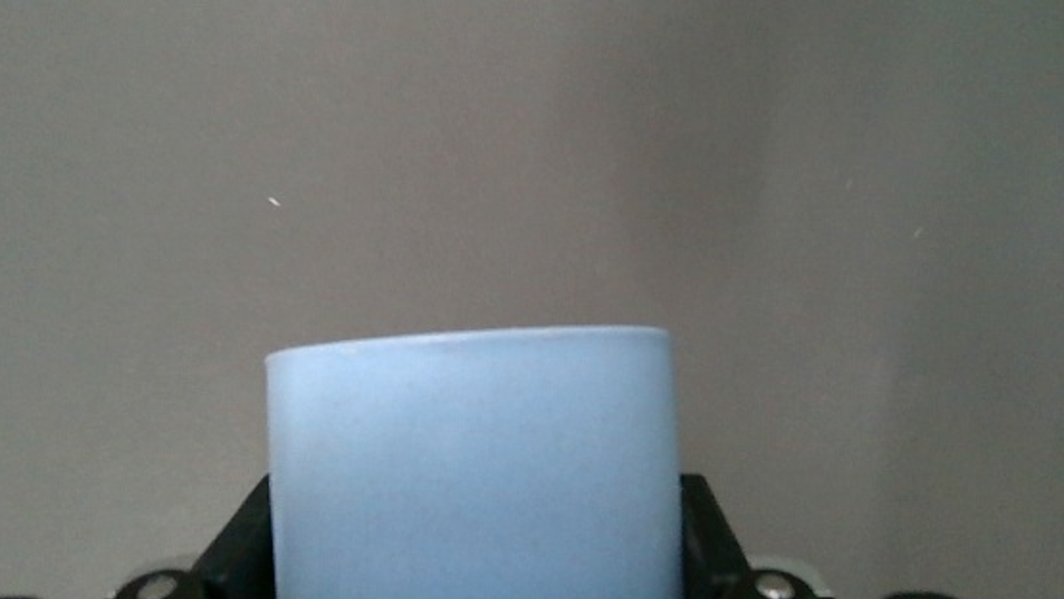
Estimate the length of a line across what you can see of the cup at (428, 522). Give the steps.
Physical size ~ 6.6 cm
Edge pixels: (274, 528), (679, 513)
Apparent size = sqrt((679 - 274)**2 + (528 - 513)**2) = 405 px
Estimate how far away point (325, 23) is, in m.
0.374
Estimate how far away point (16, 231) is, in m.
0.367
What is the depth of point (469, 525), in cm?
10.5
